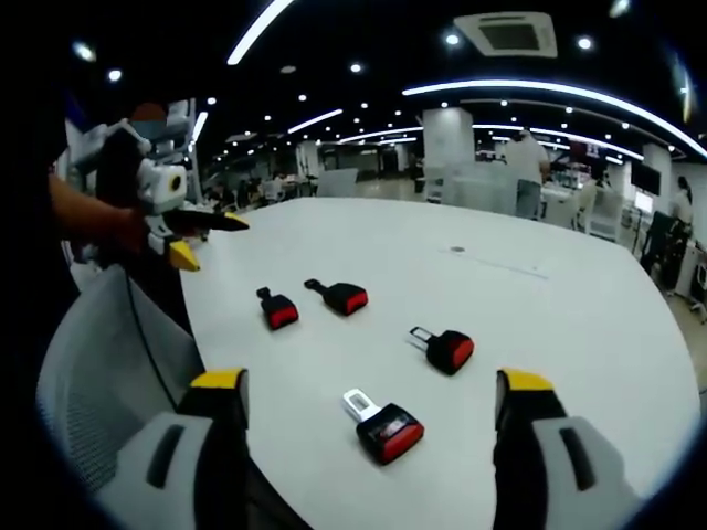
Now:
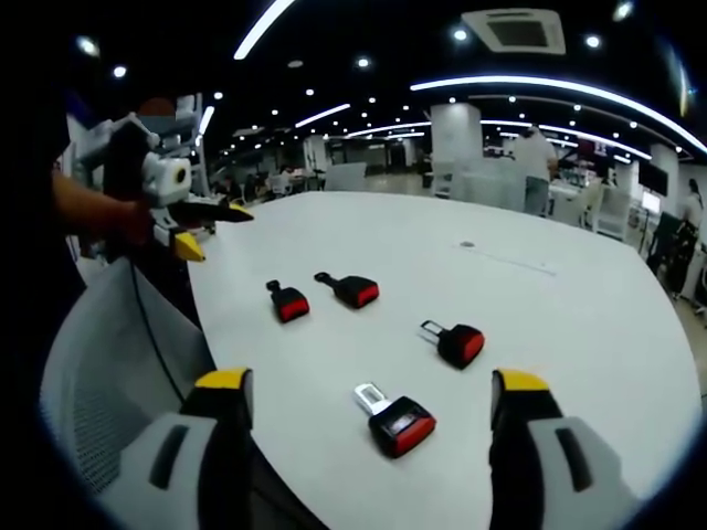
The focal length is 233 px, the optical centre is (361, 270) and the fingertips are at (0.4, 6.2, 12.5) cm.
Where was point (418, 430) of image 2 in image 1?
[405, 437]
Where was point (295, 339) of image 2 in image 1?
[285, 346]
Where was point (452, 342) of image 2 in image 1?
[441, 348]
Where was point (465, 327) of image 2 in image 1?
[454, 333]
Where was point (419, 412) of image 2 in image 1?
[406, 419]
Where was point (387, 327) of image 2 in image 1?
[375, 334]
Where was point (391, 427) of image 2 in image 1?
[378, 434]
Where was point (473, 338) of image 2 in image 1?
[462, 344]
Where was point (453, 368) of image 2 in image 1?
[442, 374]
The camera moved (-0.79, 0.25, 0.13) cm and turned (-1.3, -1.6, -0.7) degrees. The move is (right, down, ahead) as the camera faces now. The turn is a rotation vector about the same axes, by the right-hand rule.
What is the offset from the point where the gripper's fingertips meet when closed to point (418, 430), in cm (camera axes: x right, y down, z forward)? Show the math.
Same point in image 1: (405, 437)
Lens distortion: too large to triangulate
Depth by eye ≈ 16.3 cm
Right of the camera ≈ 4.9 cm
Down from the camera ≈ 13.9 cm
Offset = (right, down, depth) − fingertips = (4.9, 13.9, 16.3) − (0.4, 6.2, 12.5) = (4.5, 7.7, 3.8) cm
If I closed now, would that point be between the fingertips? no
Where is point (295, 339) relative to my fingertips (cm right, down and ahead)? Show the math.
Same point in image 1: (285, 346)
Lens distortion: small
With the camera's turn undone = (285, 346) rotated by (1.3, 1.6, 0.7) degrees = (292, 339)
Disparity in x = 292 − 295 = -3 px, too small to triangulate
Depth by eye ≈ 31.8 cm
Right of the camera ≈ -9.6 cm
Down from the camera ≈ 10.1 cm
Offset = (right, down, depth) − fingertips = (-9.6, 10.1, 31.8) − (0.4, 6.2, 12.5) = (-10.0, 3.9, 19.3) cm
If I closed now, would that point be between the fingertips? no
